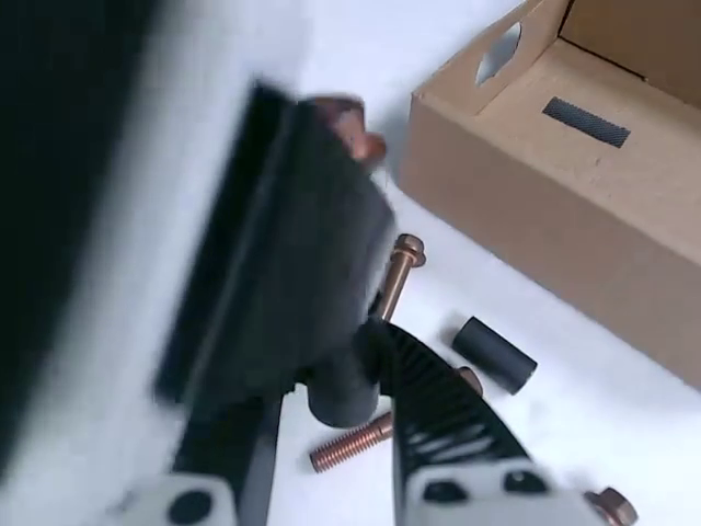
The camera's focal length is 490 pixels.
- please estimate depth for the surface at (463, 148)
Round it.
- roughly 8 in
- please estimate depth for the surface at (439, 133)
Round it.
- roughly 9 in
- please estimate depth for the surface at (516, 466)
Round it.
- roughly 3 in
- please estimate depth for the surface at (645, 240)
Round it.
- roughly 7 in
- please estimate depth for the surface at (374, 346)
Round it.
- roughly 5 in
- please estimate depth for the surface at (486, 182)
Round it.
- roughly 9 in
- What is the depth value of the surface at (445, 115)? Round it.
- roughly 8 in
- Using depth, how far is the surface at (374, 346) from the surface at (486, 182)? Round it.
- roughly 5 in
